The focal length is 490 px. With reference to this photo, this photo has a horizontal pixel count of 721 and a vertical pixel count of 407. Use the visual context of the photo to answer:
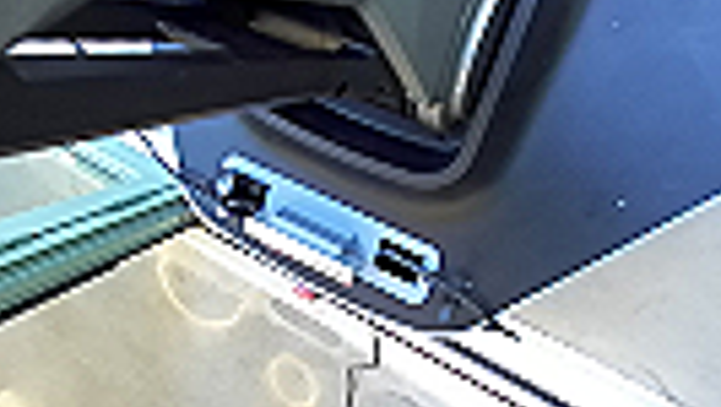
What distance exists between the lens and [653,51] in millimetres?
304

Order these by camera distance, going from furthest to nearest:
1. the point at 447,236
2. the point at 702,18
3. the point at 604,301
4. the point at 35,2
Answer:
the point at 604,301 > the point at 447,236 > the point at 702,18 > the point at 35,2

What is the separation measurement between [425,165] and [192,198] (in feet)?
0.949

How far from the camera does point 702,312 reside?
1.886ft

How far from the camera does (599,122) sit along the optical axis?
328mm

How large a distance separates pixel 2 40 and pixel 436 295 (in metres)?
0.358

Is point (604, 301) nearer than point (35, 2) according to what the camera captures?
No

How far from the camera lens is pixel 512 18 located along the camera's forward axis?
12.10 inches

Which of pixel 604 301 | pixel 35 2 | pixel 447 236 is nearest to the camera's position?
pixel 35 2

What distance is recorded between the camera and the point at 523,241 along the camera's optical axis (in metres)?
0.374

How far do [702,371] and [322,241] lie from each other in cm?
50.8

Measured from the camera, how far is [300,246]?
0.470 m

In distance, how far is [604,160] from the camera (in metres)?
0.333

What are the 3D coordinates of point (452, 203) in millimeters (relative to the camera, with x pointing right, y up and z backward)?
(74, 0, -389)

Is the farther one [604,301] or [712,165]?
[604,301]

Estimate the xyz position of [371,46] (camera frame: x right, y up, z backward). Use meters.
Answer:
(0.006, 0.085, -0.266)

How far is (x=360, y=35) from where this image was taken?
0.844ft

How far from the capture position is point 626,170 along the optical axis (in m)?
0.327

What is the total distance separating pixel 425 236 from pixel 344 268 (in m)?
0.086

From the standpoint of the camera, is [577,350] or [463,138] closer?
[463,138]

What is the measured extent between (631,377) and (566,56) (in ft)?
1.692

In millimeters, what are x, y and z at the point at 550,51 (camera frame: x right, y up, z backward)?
(127, 102, -323)
